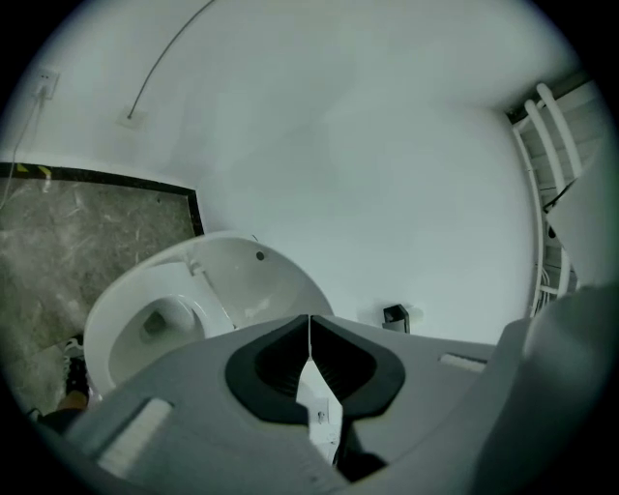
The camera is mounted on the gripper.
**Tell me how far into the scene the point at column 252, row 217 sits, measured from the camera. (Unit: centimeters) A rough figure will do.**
The depth is 79 centimeters.

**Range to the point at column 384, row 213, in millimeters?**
About 672 millimeters from the camera.

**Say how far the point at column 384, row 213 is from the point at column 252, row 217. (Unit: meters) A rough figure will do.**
Just about 0.70 meters.

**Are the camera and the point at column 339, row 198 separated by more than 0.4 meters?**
yep

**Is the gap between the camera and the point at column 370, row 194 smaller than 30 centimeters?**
nope

